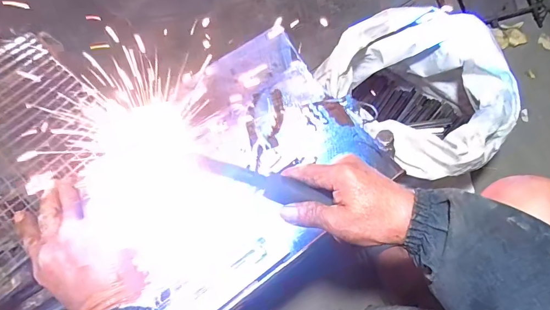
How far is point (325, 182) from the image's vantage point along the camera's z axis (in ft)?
1.121

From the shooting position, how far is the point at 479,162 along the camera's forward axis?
0.623m

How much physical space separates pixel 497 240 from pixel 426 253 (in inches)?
2.42

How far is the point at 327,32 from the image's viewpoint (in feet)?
3.697

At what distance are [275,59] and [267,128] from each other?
0.151 metres

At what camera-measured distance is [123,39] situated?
1.290 m

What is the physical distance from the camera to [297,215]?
347 millimetres

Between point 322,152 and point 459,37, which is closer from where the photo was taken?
point 322,152

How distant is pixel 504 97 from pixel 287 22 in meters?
0.699

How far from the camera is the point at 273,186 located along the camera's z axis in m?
0.362

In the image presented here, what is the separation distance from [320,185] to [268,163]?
209 mm

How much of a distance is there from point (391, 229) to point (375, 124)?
36.5 cm

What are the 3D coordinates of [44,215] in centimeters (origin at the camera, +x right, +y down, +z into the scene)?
(-20.9, 5.9, 38.4)

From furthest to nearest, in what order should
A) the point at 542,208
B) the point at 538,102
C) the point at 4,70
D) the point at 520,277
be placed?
the point at 538,102
the point at 4,70
the point at 542,208
the point at 520,277

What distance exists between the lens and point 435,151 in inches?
24.27

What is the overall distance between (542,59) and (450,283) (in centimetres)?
98.0

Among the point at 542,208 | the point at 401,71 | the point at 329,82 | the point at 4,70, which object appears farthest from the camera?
the point at 401,71

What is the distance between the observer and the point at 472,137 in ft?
1.948

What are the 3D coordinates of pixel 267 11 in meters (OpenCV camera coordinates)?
(-0.008, -0.435, 1.205)

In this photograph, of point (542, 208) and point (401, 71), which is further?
point (401, 71)

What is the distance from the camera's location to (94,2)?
51.33 inches

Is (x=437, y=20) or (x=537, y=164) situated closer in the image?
(x=437, y=20)

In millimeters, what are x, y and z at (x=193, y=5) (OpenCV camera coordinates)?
(-236, -455, 1264)
